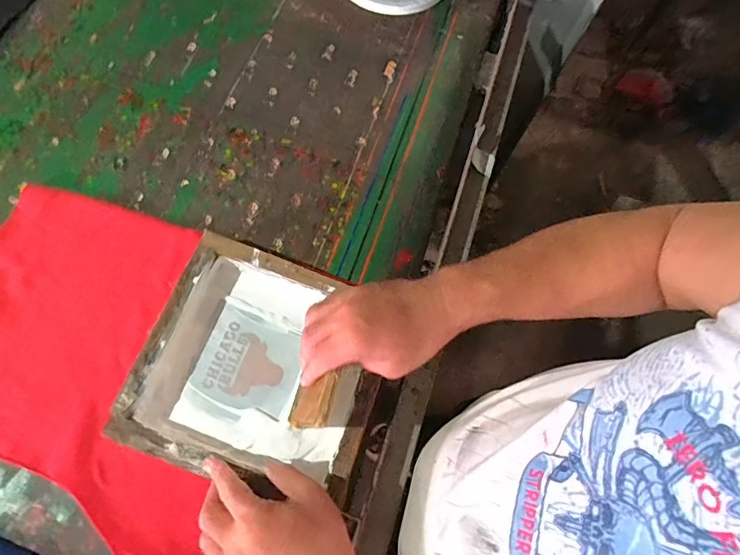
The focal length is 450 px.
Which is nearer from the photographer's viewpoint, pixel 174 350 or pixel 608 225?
pixel 608 225

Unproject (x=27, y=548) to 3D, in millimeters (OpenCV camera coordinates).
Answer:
(-347, 275, 446)

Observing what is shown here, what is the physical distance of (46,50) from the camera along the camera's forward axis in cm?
67.1

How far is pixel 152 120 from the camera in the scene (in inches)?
25.16

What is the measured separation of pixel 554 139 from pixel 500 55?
113.3cm

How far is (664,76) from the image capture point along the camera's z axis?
5.980 feet

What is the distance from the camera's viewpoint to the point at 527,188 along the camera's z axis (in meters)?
1.715

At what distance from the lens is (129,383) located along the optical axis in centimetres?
47.1

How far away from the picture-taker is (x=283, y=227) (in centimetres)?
59.8

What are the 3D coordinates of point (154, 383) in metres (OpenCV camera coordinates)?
(-0.242, 0.118, 0.497)

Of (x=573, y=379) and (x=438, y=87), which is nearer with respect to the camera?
(x=573, y=379)

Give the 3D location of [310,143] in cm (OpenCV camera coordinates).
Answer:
(-8.6, -19.3, 64.8)

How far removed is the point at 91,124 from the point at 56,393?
376 mm

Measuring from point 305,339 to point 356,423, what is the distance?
11.3cm

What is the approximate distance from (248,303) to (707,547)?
462 mm

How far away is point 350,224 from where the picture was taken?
1.994ft

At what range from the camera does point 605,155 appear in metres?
1.752

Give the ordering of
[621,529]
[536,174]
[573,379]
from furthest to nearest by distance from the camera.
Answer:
1. [536,174]
2. [573,379]
3. [621,529]

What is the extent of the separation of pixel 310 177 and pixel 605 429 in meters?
0.469

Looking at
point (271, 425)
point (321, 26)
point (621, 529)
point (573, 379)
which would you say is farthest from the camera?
point (321, 26)

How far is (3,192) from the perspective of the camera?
58.7 cm

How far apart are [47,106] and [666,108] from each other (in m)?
2.063

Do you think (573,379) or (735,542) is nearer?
(735,542)
